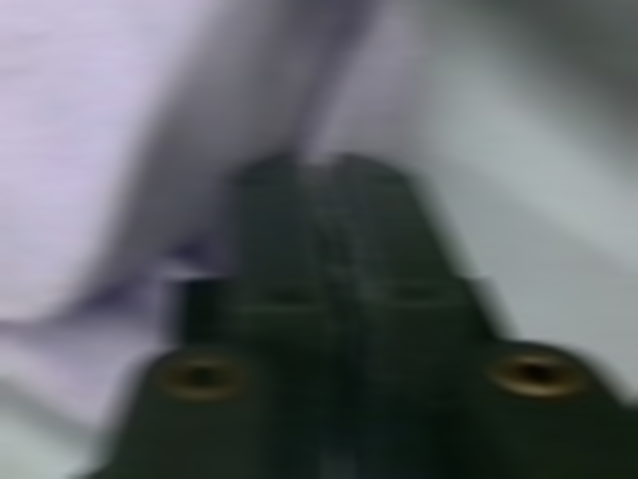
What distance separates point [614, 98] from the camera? 12.5 cm
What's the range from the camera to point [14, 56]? 10.8 cm
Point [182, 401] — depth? 6.4 cm
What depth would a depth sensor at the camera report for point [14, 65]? 10.7 cm
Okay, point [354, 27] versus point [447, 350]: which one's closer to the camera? point [447, 350]
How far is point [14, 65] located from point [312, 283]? 5.4 cm
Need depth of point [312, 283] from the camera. 7.6 cm
